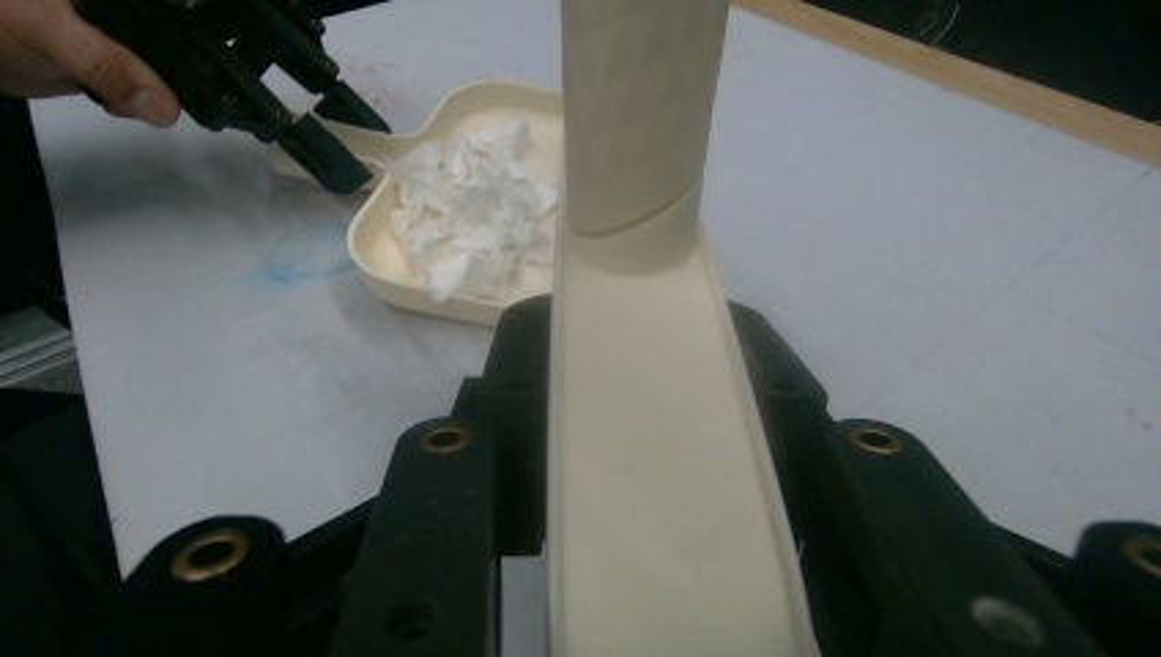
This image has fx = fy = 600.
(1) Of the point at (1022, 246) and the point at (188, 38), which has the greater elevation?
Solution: The point at (188, 38).
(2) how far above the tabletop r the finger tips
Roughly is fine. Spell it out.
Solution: Ninety-eight millimetres.
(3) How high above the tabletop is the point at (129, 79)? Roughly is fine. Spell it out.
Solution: Eighty millimetres.
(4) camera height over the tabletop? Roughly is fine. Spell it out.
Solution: One hundred eighty-five millimetres.
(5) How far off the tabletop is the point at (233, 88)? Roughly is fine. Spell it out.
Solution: Seventy-one millimetres.
